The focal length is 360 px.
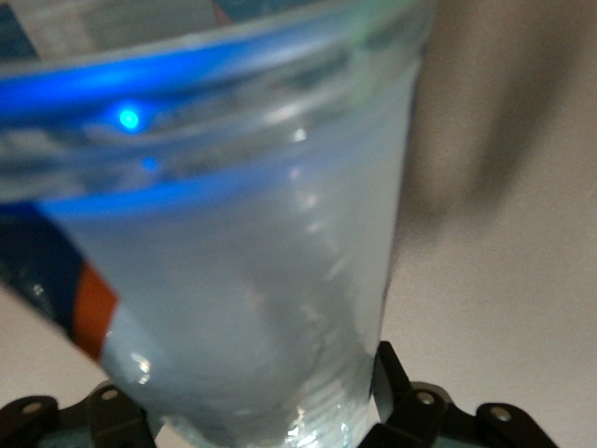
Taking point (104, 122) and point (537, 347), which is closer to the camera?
point (104, 122)

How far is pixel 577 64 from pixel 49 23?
0.133 m

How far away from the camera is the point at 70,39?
9.3 centimetres

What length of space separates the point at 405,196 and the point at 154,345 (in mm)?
112

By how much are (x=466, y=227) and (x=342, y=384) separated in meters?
0.091

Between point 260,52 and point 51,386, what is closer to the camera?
point 260,52

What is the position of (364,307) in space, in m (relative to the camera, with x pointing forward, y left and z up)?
(0.169, -0.029, -0.037)

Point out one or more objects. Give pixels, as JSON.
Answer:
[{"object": "clear plastic ball can", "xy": [242, 242]}]

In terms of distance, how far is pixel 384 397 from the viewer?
127 millimetres

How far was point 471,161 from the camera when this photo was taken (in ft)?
0.369

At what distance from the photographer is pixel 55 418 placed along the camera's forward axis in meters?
0.101

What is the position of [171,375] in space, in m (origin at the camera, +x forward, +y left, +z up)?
(0.134, 0.049, -0.055)

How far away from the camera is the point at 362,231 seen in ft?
0.465

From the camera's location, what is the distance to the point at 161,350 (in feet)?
0.464

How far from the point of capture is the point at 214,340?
14.1cm

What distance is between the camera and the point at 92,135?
14.0 cm

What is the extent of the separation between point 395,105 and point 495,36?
31 millimetres

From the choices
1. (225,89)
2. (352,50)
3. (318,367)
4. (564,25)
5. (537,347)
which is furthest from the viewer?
(537,347)
